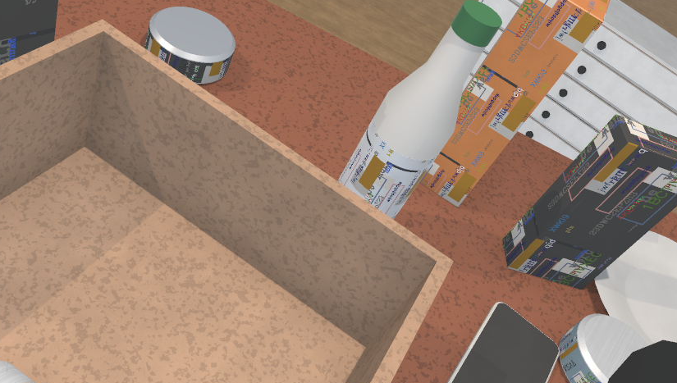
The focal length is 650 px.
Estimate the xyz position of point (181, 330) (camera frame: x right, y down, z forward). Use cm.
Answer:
(-11.0, 9.8, 45.9)

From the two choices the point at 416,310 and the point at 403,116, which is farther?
the point at 403,116

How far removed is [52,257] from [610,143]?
0.443 metres

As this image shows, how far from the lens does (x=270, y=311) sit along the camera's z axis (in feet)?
1.634

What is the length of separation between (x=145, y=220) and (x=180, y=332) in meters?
0.101

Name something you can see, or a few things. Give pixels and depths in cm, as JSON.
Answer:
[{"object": "box", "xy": [600, 204], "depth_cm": 57.2}, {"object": "bottle", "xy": [418, 115], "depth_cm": 48.2}, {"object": "can", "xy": [191, 43], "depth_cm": 62.7}]

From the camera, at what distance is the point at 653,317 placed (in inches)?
26.33

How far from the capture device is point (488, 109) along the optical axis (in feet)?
1.963

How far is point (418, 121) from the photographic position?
0.483 m

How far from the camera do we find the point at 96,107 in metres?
0.503

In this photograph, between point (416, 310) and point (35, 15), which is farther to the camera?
point (35, 15)

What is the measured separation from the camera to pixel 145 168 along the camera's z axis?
51.5 cm

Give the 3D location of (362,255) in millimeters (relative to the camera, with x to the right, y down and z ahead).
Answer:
(17, 45, 459)

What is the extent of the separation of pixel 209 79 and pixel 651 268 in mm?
519

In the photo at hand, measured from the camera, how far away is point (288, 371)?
1.542 feet

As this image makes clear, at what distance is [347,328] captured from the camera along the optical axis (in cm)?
50.8

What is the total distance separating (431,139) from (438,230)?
0.169 metres

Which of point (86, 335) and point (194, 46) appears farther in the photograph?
point (194, 46)
